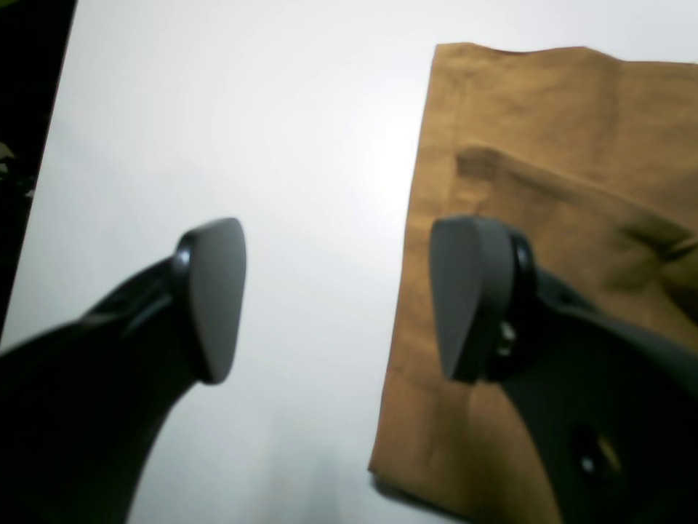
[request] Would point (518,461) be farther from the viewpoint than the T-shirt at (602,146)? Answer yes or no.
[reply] No.
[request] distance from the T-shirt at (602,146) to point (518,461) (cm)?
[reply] I get 15.7cm.
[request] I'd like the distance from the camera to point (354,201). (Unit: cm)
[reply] I'd estimate 23.7cm.
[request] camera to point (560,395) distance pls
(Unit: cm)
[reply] The depth is 7.2cm.
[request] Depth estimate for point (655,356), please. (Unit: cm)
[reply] 5.5cm from the camera.
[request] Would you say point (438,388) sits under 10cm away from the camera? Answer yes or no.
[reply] No.
